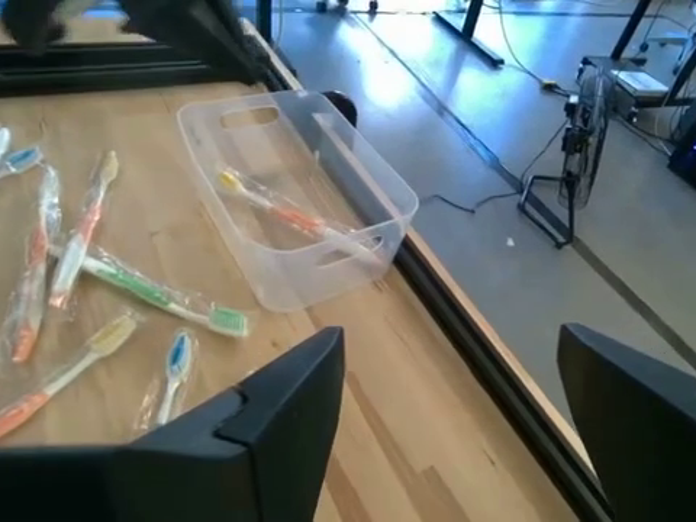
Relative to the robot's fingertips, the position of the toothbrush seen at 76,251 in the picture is higher.
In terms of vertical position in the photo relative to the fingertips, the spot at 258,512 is further down.
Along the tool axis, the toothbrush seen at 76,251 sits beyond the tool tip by 24 centimeters.
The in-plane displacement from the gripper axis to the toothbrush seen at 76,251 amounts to 27 centimeters left and 6 centimeters down.
